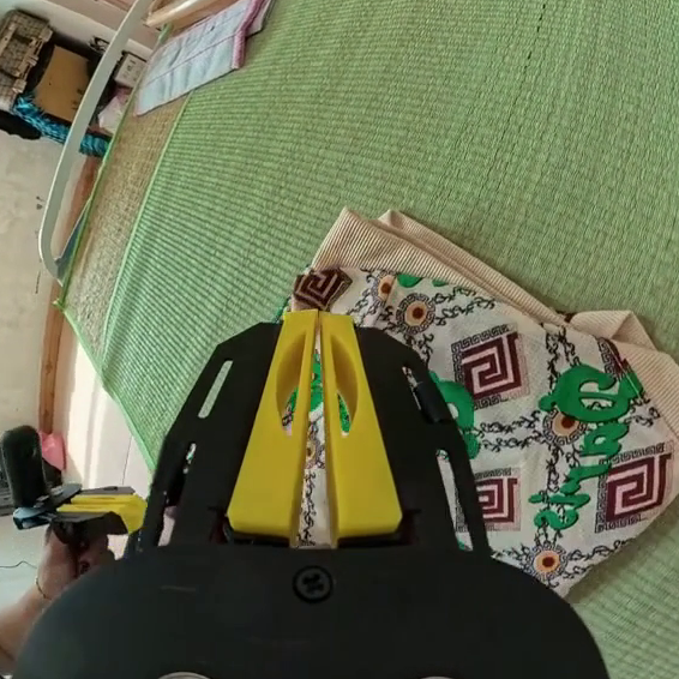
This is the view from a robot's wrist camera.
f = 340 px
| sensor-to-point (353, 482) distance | 7 cm |
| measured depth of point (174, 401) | 36 cm |
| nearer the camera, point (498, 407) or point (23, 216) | point (498, 407) |
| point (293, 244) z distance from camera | 28 cm |
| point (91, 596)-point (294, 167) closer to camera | point (91, 596) |
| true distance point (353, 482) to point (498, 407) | 14 cm |
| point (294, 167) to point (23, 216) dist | 283 cm |
